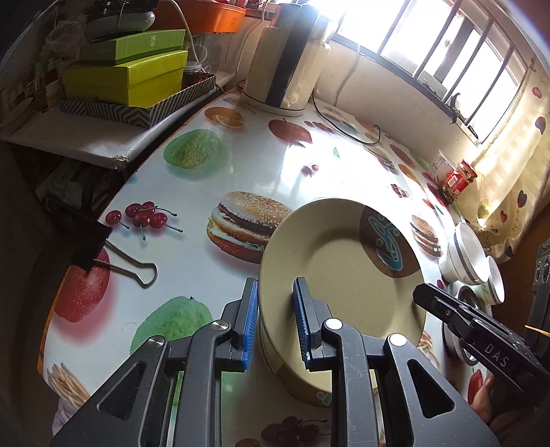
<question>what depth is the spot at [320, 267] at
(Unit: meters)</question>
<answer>0.142 m</answer>
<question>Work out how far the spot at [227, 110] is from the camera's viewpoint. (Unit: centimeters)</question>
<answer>32.7 cm</answer>
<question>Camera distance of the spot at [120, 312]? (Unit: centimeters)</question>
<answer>12.7 cm</answer>
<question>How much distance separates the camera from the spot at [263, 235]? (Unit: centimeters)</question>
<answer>20.8 cm</answer>
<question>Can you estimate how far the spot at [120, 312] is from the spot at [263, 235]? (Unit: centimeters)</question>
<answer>15.2 cm</answer>
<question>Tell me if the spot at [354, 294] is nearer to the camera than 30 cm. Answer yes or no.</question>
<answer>yes</answer>
